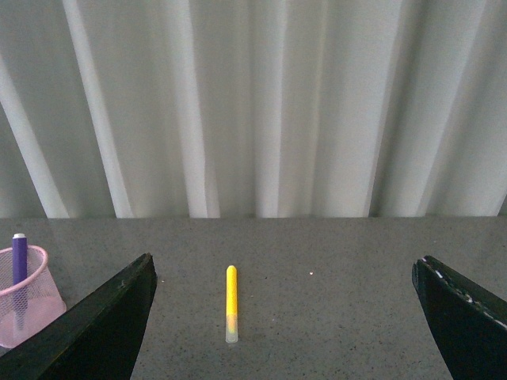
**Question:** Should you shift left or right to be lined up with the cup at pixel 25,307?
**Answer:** Left.

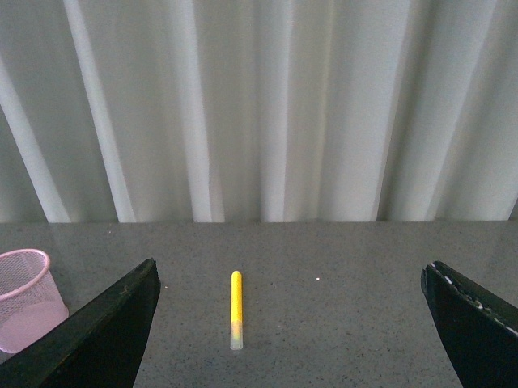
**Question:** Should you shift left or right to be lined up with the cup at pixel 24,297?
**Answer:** Left.

